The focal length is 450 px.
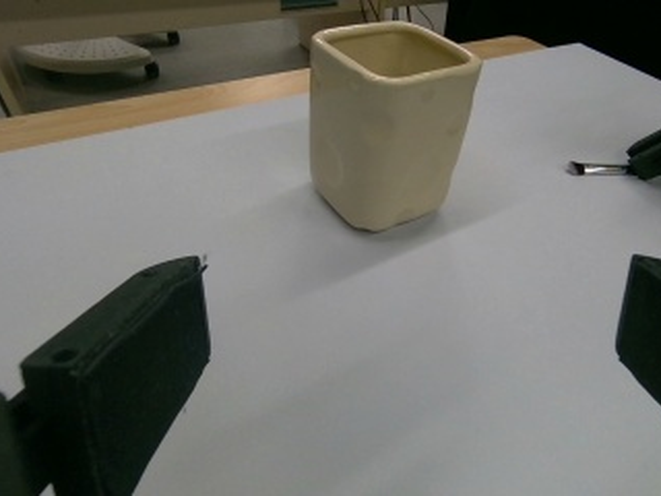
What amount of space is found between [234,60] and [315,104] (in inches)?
72.65

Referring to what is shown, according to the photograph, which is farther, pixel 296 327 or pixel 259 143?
pixel 259 143

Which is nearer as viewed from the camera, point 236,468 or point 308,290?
point 236,468

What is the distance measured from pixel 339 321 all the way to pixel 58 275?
16.3 cm

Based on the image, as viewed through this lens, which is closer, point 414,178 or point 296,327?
point 296,327

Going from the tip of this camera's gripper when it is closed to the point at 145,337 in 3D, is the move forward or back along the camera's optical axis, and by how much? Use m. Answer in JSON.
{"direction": "back", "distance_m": 0.043}

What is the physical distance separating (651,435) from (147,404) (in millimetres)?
236

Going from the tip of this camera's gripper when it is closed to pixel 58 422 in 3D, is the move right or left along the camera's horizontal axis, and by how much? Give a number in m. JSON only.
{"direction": "left", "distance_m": 0.053}

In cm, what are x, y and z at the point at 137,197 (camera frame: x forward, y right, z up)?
(32.1, -13.3, 3.5)

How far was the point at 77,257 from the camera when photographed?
278mm

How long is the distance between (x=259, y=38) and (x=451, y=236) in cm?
213.3

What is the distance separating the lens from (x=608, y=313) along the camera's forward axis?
10.12 inches

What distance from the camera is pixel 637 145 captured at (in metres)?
0.364

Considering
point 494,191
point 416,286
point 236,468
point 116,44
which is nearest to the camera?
point 236,468

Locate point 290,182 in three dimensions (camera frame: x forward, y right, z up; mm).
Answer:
(339, -29, 49)

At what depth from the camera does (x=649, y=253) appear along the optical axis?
298 mm

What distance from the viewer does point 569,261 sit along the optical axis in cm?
28.8

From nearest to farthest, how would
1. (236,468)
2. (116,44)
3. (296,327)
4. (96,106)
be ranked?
(236,468)
(296,327)
(96,106)
(116,44)

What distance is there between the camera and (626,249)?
0.299m

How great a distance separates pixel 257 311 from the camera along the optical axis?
0.253m

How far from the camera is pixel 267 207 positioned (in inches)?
12.54

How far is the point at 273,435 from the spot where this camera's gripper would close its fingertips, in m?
0.126

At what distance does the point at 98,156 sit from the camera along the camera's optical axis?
0.356m

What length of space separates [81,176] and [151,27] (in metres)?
1.183

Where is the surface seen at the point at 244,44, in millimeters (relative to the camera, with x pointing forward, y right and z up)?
(2082, -388, 932)

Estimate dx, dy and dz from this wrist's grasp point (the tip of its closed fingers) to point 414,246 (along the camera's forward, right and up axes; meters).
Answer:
(0.182, 0.037, 0.008)

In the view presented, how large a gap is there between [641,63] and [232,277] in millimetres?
1325
